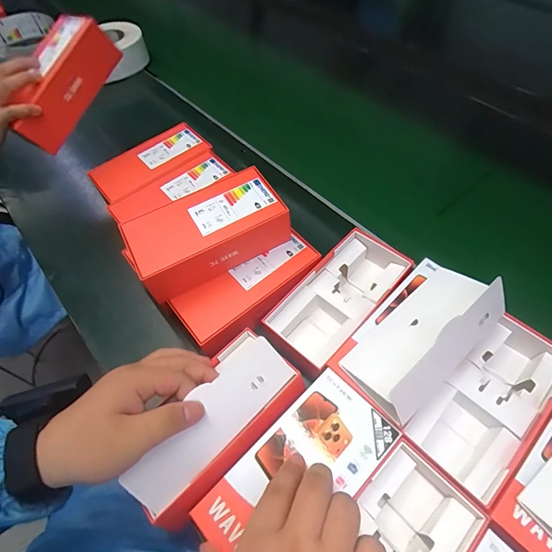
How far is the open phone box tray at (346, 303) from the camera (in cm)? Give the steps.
Edges: (382, 242), (283, 355)
Real size ≈ 18.5 cm
Size in pixels = √((382 - 283)² + (355 - 242)²) = 150 px
Focal length ≈ 360 px
Depth = focal length × real size / size in pixels = 360 × 18.5 / 150 = 44.4 cm
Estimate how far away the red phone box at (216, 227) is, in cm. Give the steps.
Edges: (134, 268), (279, 196)
Real size ≈ 19.3 cm
Size in pixels = √((279 - 134)² + (268 - 196)²) = 162 px
Depth = focal length × real size / size in pixels = 360 × 19.3 / 162 = 42.9 cm
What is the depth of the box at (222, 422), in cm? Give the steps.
Edges: (278, 353), (142, 505)
Real size ≈ 19.4 cm
Size in pixels = √((278 - 142)² + (505 - 353)²) = 204 px
Depth = focal length × real size / size in pixels = 360 × 19.4 / 204 = 34.2 cm
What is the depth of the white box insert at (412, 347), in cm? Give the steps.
Edges: (500, 277), (376, 404)
Real size ≈ 17.8 cm
Size in pixels = √((500 - 376)² + (404 - 277)²) = 177 px
Depth = focal length × real size / size in pixels = 360 × 17.8 / 177 = 36.2 cm
